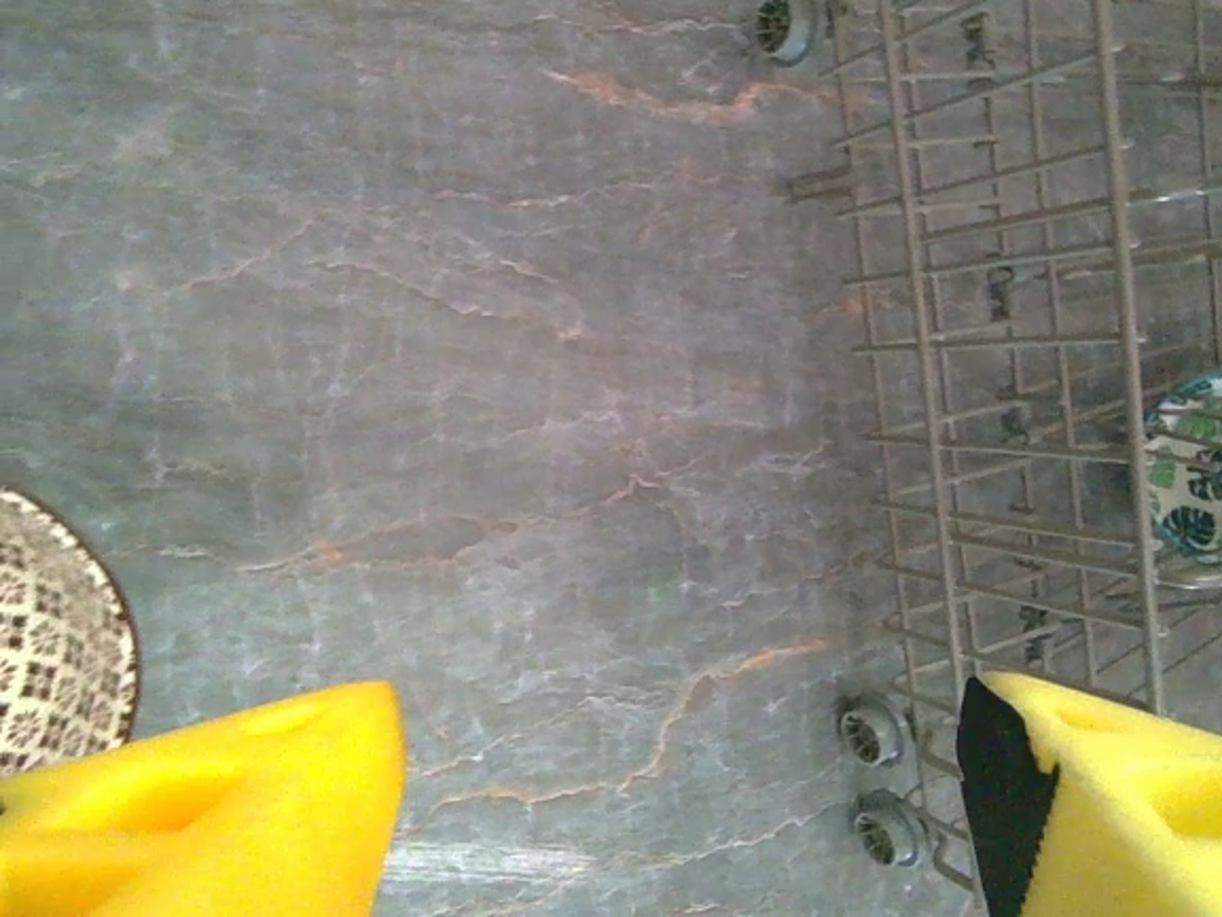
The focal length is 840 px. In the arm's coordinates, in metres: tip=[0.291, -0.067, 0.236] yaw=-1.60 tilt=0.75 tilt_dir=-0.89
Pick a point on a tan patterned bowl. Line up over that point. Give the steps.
Tan patterned bowl: at (68, 640)
Spot straight below the gripper: (296, 525)
Gap right in the picture ~ -0.062 m
Gap up in the picture ~ -0.024 m
Picture right, in the arm's axes = (cos(yaw), sin(yaw)) = (cos(-1.60), sin(-1.60)) = (-0.029, -1.000)
Picture up, in the arm's axes = (-sin(yaw), cos(yaw)) = (1.000, -0.029)
Move = gap right * picture right + gap up * picture up = -0.062 * (-0.029, -1.000) + (-0.024) * (1.000, -0.029) = (-0.022, 0.063) m
Target = tip + move = (0.291, -0.067) + (-0.022, 0.063) = (0.269, -0.004) m
Length of the move = sqrt((-0.022)**2 + 0.063**2) = 0.067 m
Lined up before the move (within 0.02 m)? 0.067 >= 0.02, so no
